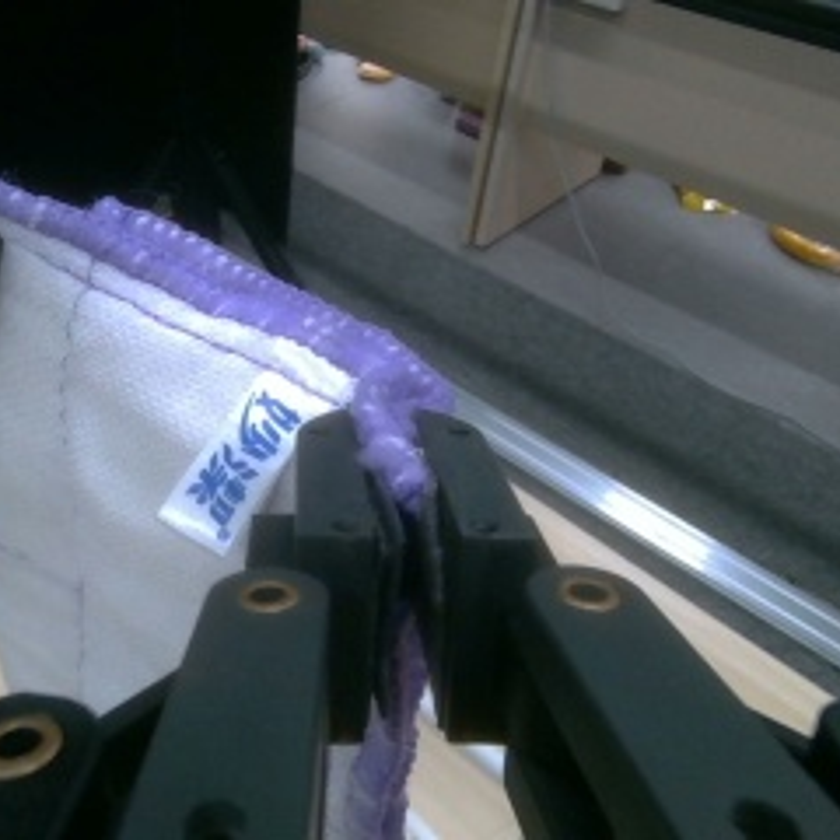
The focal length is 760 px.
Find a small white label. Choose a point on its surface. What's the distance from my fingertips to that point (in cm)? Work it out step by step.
Where the fingertips would meet: at (370, 464), depth ≈ 11.2 cm
Small white label: at (222, 491), depth ≈ 10.3 cm
Ahead = object depth − fingertip depth = 10.3 − 11.2 = -0.9 cm
Right of the fingertips ≈ -2.1 cm
Down from the fingertips ≈ 0.3 cm
Total distance = √(ahead² + right² + down²) = √((-0.9)² + (-2.1)² + 0.3²) = 2.3 cm
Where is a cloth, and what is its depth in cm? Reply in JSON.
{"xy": [155, 351], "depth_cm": 11.4}
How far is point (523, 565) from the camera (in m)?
0.075
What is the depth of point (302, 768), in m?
0.050
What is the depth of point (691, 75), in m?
1.359
